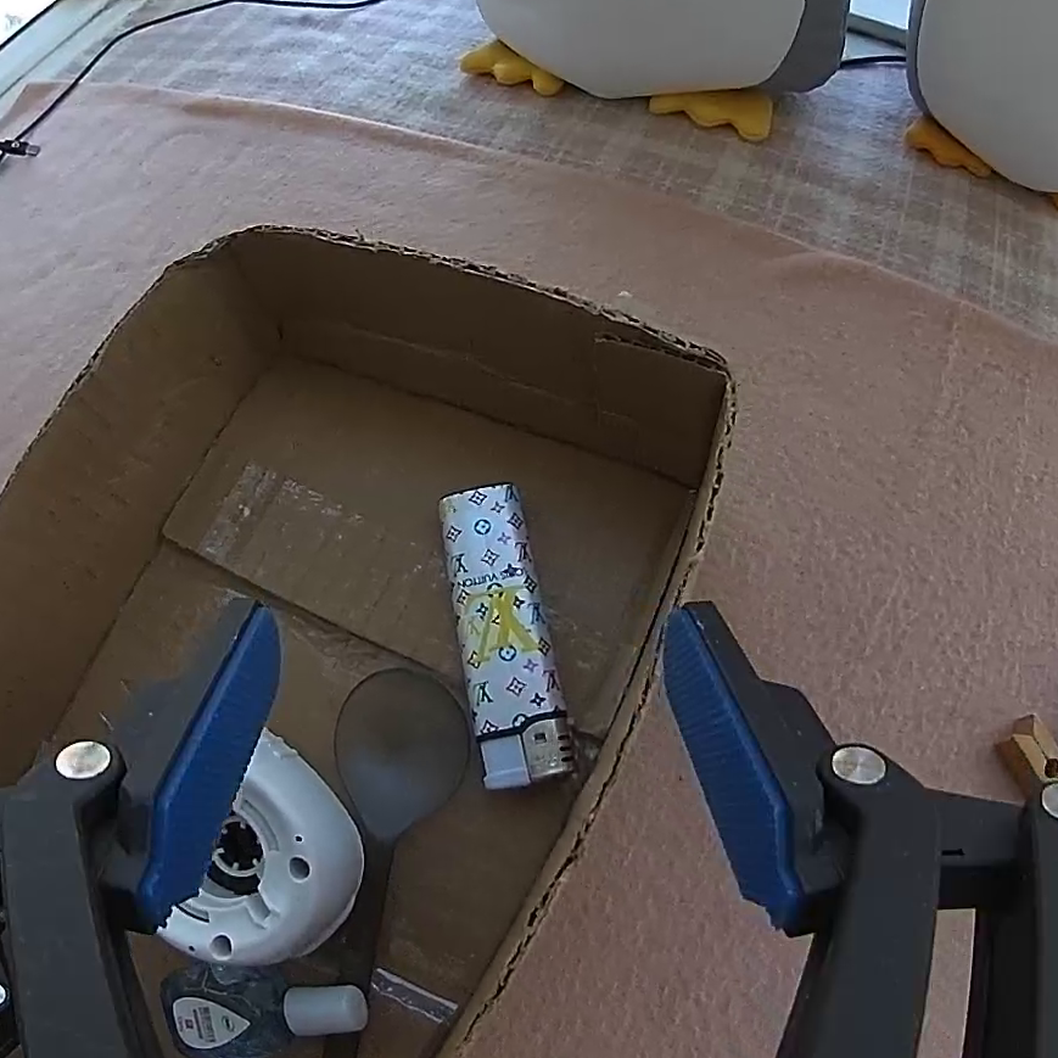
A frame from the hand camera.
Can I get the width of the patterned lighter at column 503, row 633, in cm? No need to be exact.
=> 2
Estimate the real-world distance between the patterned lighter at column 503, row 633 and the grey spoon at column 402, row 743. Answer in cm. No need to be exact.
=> 4
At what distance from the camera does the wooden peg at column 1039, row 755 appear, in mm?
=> 144
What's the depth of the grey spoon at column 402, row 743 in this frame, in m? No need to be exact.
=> 0.19
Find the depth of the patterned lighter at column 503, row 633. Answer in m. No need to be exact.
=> 0.18
